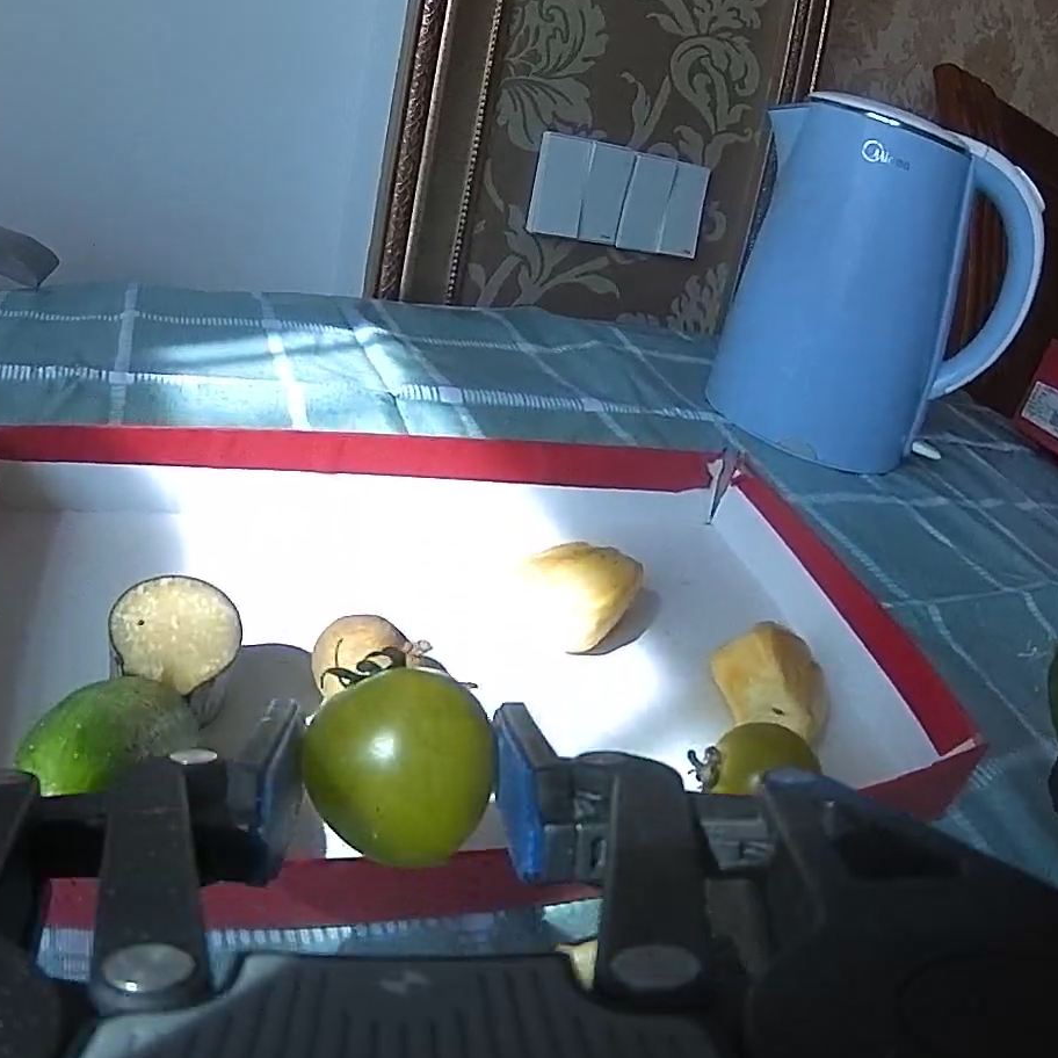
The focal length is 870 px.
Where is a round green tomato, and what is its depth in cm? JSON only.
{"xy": [401, 748], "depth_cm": 13.1}
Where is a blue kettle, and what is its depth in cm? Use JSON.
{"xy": [833, 361], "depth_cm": 48.9}
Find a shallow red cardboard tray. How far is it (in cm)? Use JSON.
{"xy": [53, 519], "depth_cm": 30.2}
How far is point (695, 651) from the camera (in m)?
0.30
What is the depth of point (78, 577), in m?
0.28
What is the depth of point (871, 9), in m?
0.74
